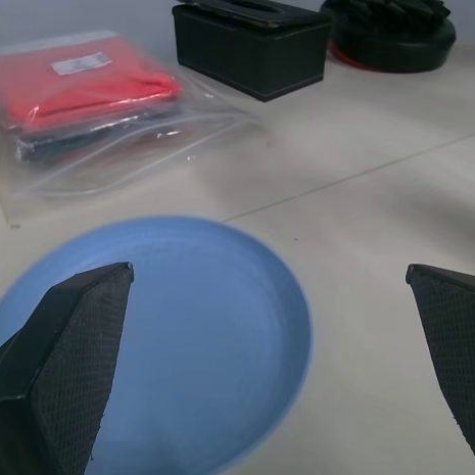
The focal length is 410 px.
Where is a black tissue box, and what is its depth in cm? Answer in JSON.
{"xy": [259, 46], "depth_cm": 48.1}
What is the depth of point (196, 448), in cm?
19.7
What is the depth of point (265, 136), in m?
0.450
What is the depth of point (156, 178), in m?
0.387
